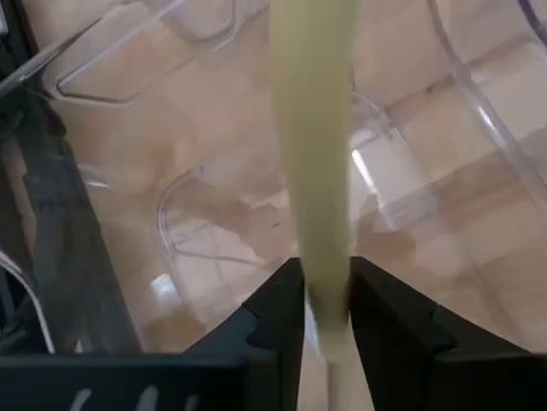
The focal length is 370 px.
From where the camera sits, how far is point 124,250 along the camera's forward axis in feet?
0.769

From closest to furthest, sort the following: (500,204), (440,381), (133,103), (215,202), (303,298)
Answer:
(440,381)
(303,298)
(500,204)
(215,202)
(133,103)

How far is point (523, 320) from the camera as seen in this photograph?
0.541 ft

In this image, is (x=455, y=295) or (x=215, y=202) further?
(x=215, y=202)

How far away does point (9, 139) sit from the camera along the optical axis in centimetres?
24.3

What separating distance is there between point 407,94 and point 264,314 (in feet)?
0.550

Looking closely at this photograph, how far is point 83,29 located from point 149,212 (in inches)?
5.84

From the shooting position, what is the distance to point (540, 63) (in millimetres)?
178

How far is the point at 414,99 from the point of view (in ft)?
0.636

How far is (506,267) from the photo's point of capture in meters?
0.170

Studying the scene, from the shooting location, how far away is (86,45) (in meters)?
0.268

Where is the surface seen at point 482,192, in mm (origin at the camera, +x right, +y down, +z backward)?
(104, -7, -178)

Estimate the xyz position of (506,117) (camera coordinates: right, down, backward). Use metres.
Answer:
(0.117, -0.044, -0.179)

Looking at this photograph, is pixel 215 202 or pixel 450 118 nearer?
pixel 450 118

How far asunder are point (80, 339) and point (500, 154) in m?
0.239

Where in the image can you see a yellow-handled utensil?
[311,136]

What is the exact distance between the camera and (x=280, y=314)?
0.221ft

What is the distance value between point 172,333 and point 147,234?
0.061 metres
